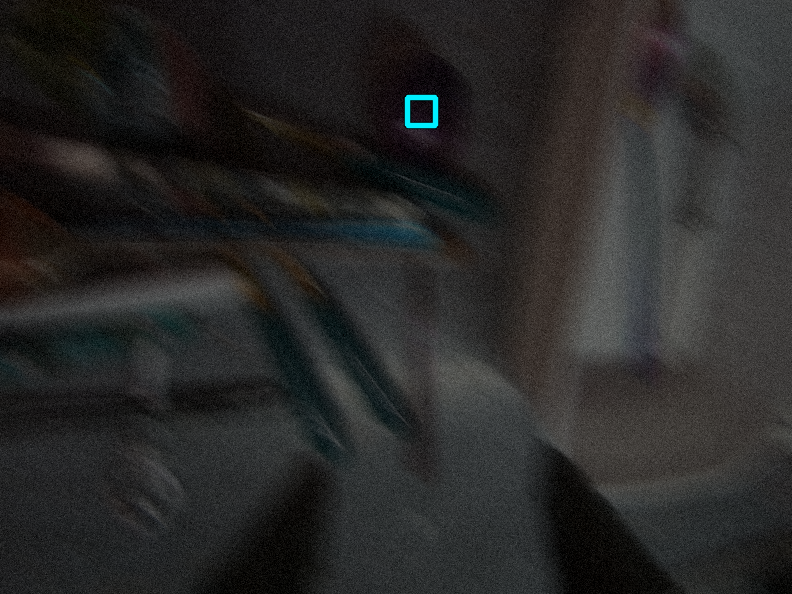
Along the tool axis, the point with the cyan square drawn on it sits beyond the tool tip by 0.106 metres.
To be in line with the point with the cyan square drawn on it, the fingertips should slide 0.007 metres to the left.
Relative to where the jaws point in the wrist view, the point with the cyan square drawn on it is 0.068 metres up.
